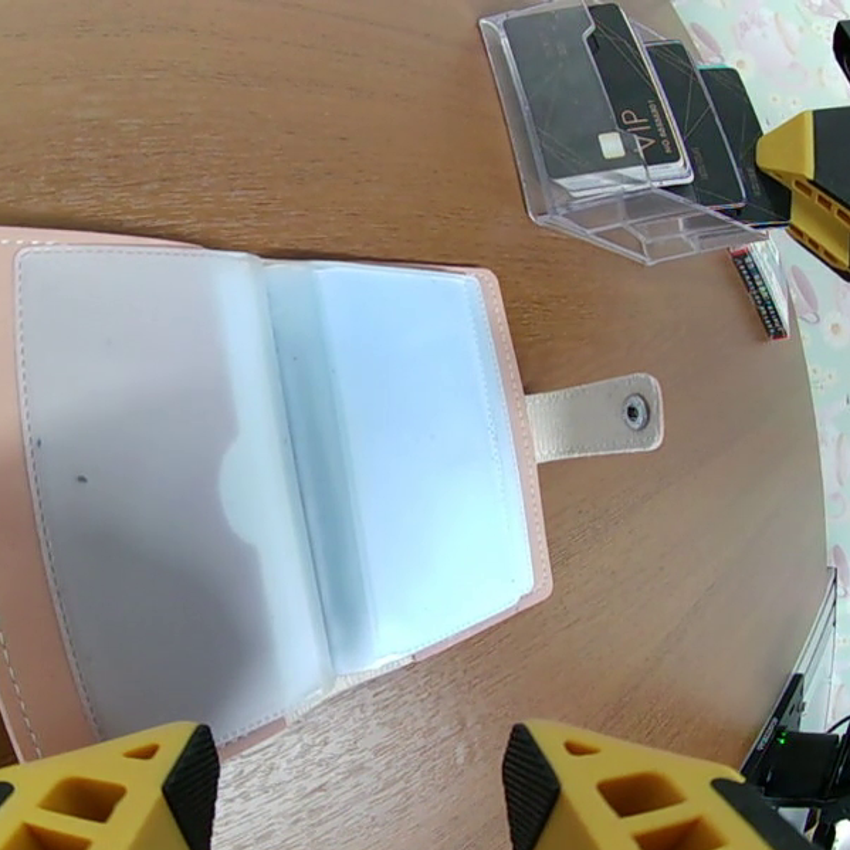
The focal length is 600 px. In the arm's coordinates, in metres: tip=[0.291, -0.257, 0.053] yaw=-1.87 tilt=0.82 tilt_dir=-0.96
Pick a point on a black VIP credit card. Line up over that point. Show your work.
Black VIP credit card: pixel (768, 199)
Going straight down, the gripper lands at: (290, 693)
Offset right in the image: about 0.187 m
Offset up in the image: about 0.168 m
Image right, in the arm's axes = (cos(yaw), sin(yaw)) = (cos(-1.87), sin(-1.87)) = (-0.295, -0.956)
Image up, in the arm's axes = (-sin(yaw), cos(yaw)) = (0.956, -0.295)
Move = offset right * image right + offset up * image up = 0.187 * (-0.295, -0.956) + 0.168 * (0.956, -0.295) = (0.105, -0.228) m
Goal = tip + move = (0.291, -0.257) + (0.105, -0.228) = (0.396, -0.485) m
Length of the move = sqrt(0.105^2 + (-0.228)^2) = 0.251 m
Lined up before the move (within 0.02 m)? 0.251 >= 0.02, so no
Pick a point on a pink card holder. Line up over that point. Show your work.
Pink card holder: pixel (244, 477)
Going straight down, the gripper lands at: (290, 693)
Offset right in the image: about -0.010 m
Offset up in the image: about 0.045 m
Image right, in the arm's axes = (cos(yaw), sin(yaw)) = (cos(-1.87), sin(-1.87)) = (-0.295, -0.956)
Image up, in the arm's axes = (-sin(yaw), cos(yaw)) = (0.956, -0.295)
Move = offset right * image right + offset up * image up = -0.010 * (-0.295, -0.956) + 0.045 * (0.956, -0.295) = (0.046, -0.004) m
Goal = tip + move = (0.291, -0.257) + (0.046, -0.004) = (0.337, -0.261) m
Length of the move = sqrt(0.046^2 + (-0.004)^2) = 0.046 m
Lined up before the move (within 0.02 m)? 0.046 >= 0.02, so no
